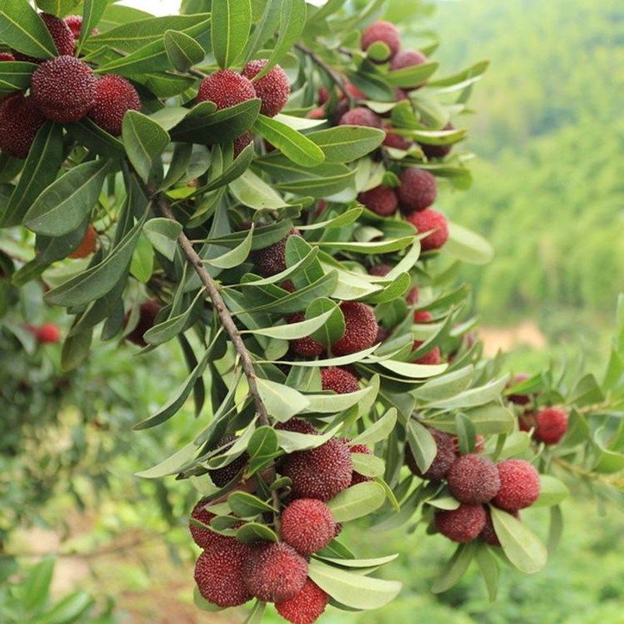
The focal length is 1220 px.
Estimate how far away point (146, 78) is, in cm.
48.8
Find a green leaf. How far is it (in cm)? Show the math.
Position in the image: (97, 274)
Edge pixels: (57, 305), (147, 214)
Size in pixels = sqrt((147 - 57)**2 + (305 - 214)**2) = 128 px
Actual size ~ 5.1 cm
Depth = focal length * actual size / size in pixels = 1220 * 5.1 / 128 = 48.6 cm
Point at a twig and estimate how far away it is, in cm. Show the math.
Position in the image: (327, 71)
Edge pixels: (301, 44), (353, 101)
Size in pixels = sqrt((353 - 301)**2 + (101 - 44)**2) = 77 px
Actual size ~ 4.2 cm
Depth = focal length * actual size / size in pixels = 1220 * 4.2 / 77 = 66.5 cm
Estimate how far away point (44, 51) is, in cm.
46.3
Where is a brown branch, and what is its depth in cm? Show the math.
Position in the image: (221, 312)
Edge pixels: (160, 195), (269, 424)
Size in pixels = sqrt((269 - 160)**2 + (424 - 195)**2) = 254 px
Actual size ~ 9.7 cm
Depth = focal length * actual size / size in pixels = 1220 * 9.7 / 254 = 46.6 cm
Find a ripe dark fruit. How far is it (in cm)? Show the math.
Position in the image: (319, 470)
Edge pixels: (291, 480), (350, 460)
Size in pixels = sqrt((350 - 291)**2 + (480 - 460)**2) = 62 px
Actual size ~ 2.2 cm
Depth = focal length * actual size / size in pixels = 1220 * 2.2 / 62 = 43.3 cm
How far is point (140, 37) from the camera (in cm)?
49.0
